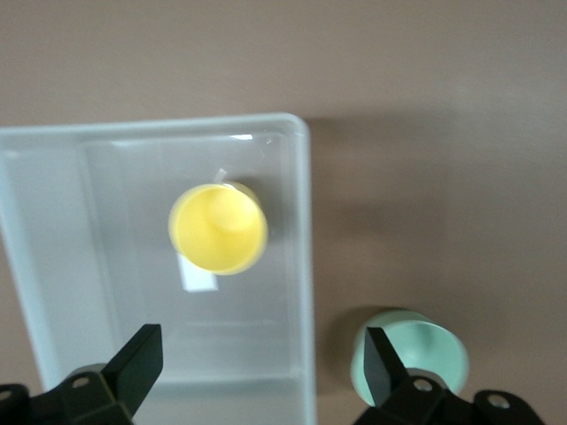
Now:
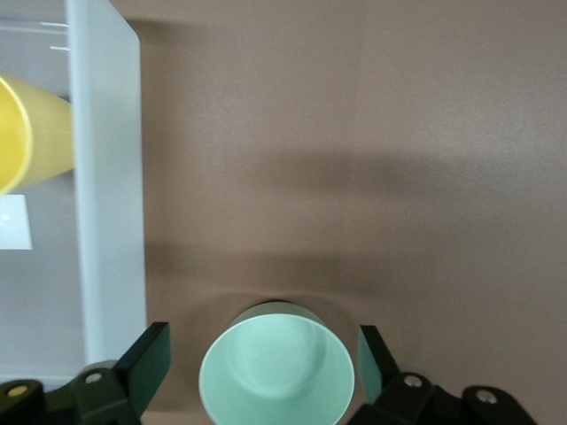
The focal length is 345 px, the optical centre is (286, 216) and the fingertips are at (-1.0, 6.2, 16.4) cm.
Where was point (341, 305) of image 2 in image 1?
[444, 308]
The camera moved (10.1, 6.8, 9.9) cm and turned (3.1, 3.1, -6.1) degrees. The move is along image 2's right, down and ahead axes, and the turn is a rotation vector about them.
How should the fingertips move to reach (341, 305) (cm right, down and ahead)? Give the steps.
Match in image 1: (444, 308)
Lens distortion: small
Without the rotation = (444, 308) rotated by (-3.1, -3.1, 6.1) degrees = (413, 341)
Shift in x = 413 − 341 = 72 px
Pixels from centre = 413 − 286 = 127 px
Depth = (focal length × move right − pixels from centre × move ahead) ÷ shift = (345 × 10.1 − 127 × 9.9) ÷ 72 = (3484.5 − 1257.3) ÷ 72 = 2227.2 ÷ 72 = 30.9 cm
Right of the camera = (x − centre x) × depth ÷ focal length = (341 − 286) × 30.9 ÷ 345 = 4.9 cm
Down from the camera = (y − centre y) × depth ÷ focal length = (305 − 216) × 30.9 ÷ 345 = 8.0 cm
From the fingertips = (right, down, depth) − fingertips = (4.9, 8.0, 30.9) − (-1.0, 6.2, 16.4) = (5.9, 1.8, 14.5) cm
Between the fingers? no
